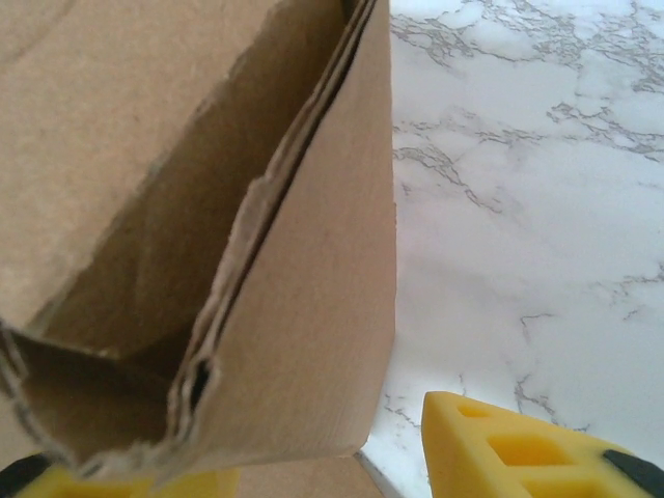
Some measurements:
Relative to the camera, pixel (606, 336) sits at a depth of 169 mm.
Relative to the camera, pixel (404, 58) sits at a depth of 232 mm.
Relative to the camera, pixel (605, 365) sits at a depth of 166 mm.
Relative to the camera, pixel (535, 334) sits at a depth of 175 mm.
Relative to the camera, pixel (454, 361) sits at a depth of 178 mm.
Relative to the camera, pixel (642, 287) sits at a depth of 172 mm.
